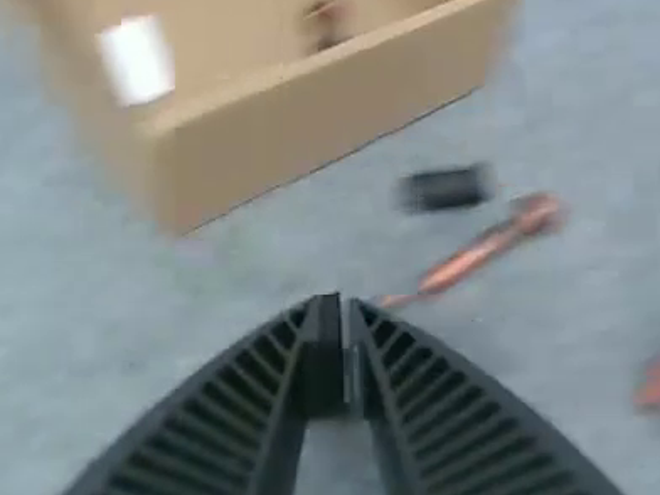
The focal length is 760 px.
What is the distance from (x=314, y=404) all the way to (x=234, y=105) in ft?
0.554

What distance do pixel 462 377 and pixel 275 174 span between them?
22.1cm

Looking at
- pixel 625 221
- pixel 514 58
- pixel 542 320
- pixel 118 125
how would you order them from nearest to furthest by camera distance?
pixel 118 125 → pixel 542 320 → pixel 625 221 → pixel 514 58

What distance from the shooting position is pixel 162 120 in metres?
0.254

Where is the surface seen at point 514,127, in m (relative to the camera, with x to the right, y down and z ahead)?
(0.091, -0.059, 0.368)

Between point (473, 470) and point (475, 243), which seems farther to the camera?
point (475, 243)

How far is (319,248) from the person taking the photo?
311 mm

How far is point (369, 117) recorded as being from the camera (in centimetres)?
32.8

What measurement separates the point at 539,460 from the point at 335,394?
36 millimetres

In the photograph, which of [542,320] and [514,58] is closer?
[542,320]

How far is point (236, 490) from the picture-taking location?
0.296 ft

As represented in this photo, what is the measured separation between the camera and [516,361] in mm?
292

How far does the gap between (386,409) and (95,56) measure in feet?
0.980

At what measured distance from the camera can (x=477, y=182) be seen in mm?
323

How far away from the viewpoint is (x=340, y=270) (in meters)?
0.306

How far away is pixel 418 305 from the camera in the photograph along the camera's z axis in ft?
0.987

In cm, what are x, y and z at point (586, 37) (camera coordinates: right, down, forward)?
(14.7, -12.0, 42.0)

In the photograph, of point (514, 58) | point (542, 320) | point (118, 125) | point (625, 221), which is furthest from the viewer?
point (514, 58)

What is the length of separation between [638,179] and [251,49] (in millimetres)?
200

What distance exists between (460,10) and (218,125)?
0.383 ft

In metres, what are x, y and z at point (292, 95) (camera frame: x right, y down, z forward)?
(-0.014, -0.057, 0.281)

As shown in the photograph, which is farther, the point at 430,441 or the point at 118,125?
the point at 118,125

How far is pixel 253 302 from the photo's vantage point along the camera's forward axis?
0.961ft
